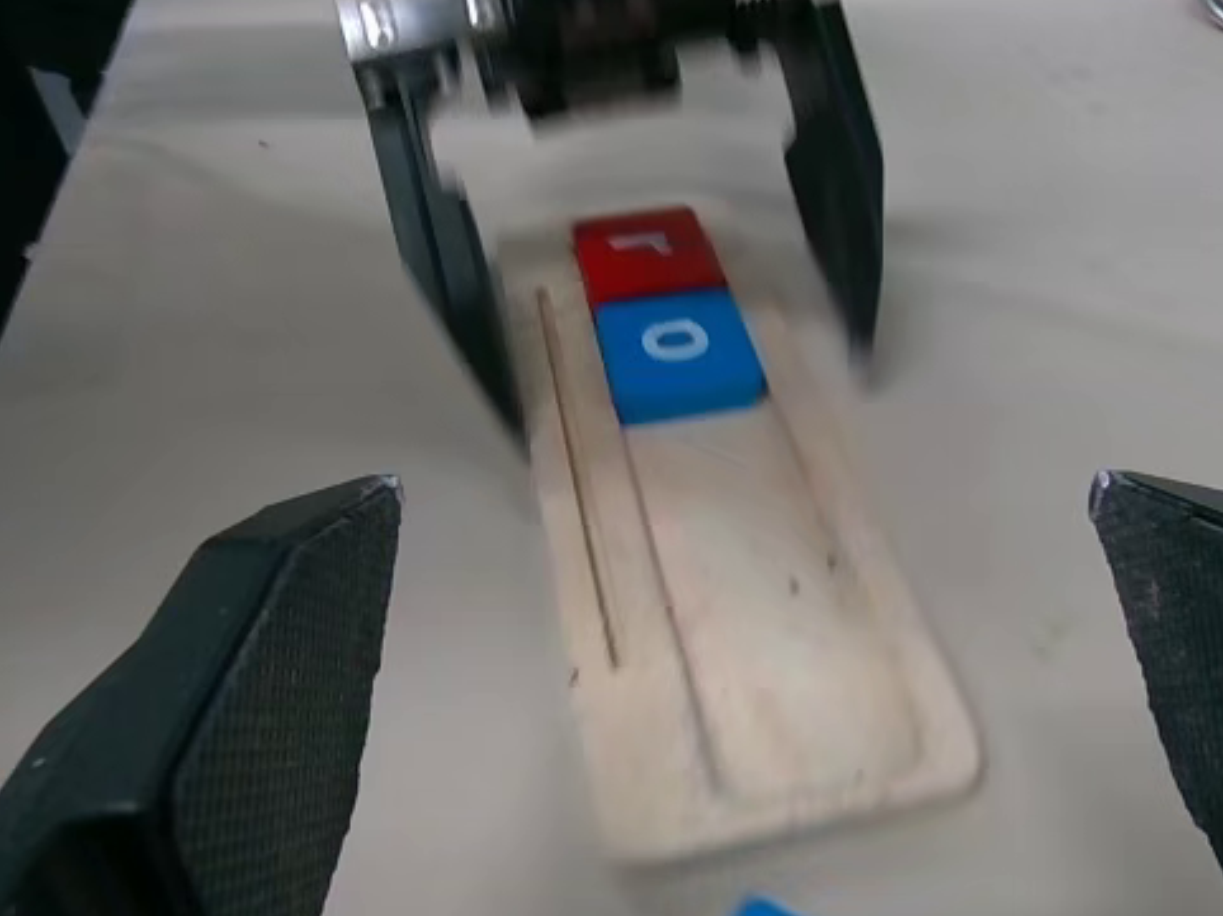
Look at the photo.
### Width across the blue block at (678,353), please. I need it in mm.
30 millimetres

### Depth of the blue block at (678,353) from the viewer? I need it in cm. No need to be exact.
21 centimetres

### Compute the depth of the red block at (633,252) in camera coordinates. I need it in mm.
231 millimetres

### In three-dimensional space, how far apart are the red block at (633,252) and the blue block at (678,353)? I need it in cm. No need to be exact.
4 centimetres

